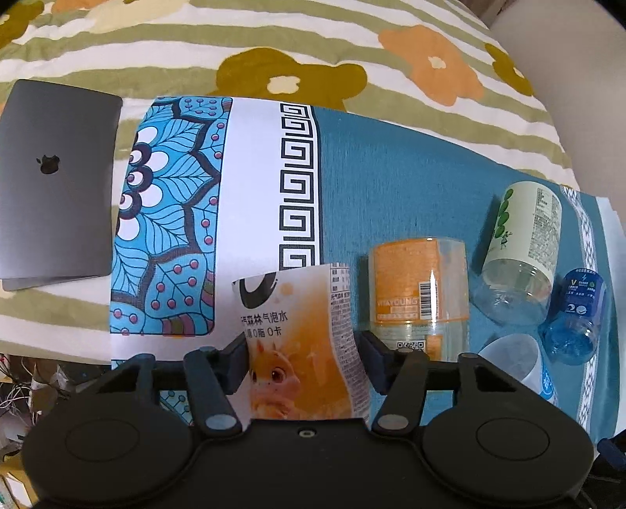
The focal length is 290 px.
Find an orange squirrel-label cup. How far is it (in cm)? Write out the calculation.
Pixel: (301, 345)
Endpoints: (249, 353), (354, 339)
Span in pixels = √((354 - 249)² + (353 - 339)²) = 106 px
Physical span ≈ 4.6 cm
Distance from the camera = focal length · physical span / span in pixels = 290 · 4.6 / 106 = 12.6 cm
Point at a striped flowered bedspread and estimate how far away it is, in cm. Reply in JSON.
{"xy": [273, 51], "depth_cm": 40.6}
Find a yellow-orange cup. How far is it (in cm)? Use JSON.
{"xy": [418, 289], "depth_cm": 13.3}
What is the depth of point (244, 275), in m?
0.168
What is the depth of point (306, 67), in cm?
41.5
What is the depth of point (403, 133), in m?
0.223
